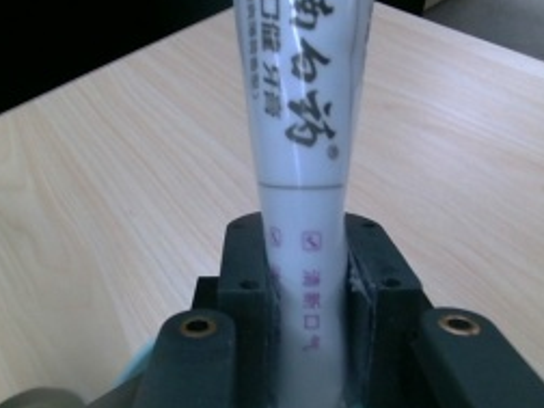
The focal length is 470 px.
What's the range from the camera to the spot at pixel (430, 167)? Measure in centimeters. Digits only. 28.6
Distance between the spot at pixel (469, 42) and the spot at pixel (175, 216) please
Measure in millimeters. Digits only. 271
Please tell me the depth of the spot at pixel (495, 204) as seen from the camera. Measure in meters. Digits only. 0.260
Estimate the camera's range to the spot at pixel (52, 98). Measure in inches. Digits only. 16.0
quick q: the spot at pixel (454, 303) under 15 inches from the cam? yes
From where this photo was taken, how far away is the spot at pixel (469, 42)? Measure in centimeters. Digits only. 37.9
